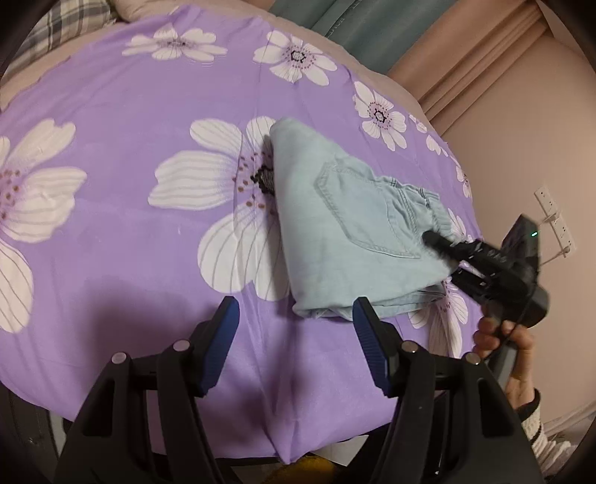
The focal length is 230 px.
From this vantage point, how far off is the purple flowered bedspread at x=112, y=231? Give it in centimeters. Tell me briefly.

The depth of the purple flowered bedspread at x=112, y=231 is 12.2 cm.

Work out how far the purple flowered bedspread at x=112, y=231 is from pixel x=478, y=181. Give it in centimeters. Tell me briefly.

The 3D distance between the purple flowered bedspread at x=112, y=231 and pixel x=478, y=181 comes to 170.9 cm.

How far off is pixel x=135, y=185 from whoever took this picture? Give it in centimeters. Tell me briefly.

In this image, the depth of pixel x=135, y=185 is roughly 14.8 cm.

